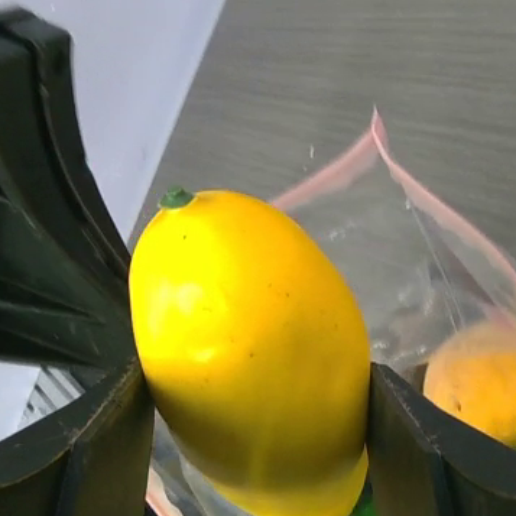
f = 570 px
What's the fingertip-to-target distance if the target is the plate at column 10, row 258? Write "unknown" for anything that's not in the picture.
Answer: unknown
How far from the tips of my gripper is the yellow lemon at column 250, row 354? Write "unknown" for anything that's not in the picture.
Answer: 0.033 meters away.
